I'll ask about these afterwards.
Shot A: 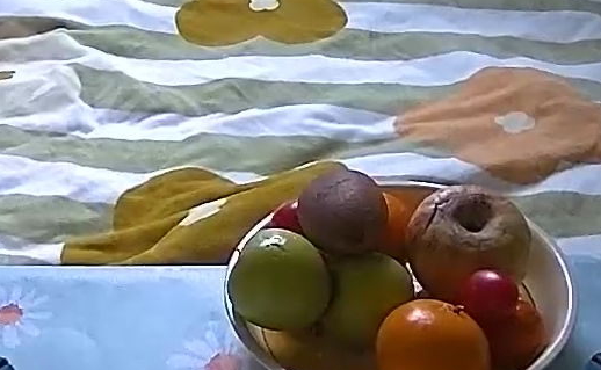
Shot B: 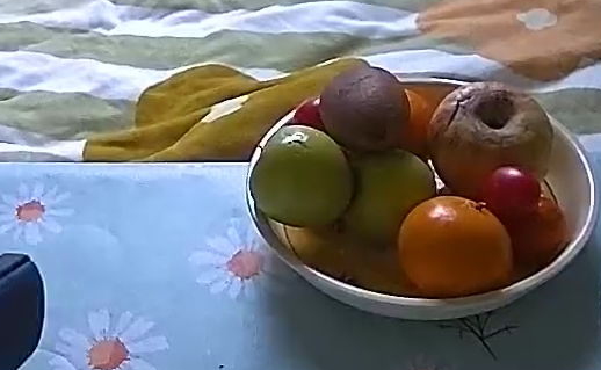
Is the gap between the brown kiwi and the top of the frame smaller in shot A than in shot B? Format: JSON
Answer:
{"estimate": "no"}
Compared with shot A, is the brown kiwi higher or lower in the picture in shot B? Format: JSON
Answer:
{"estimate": "higher"}
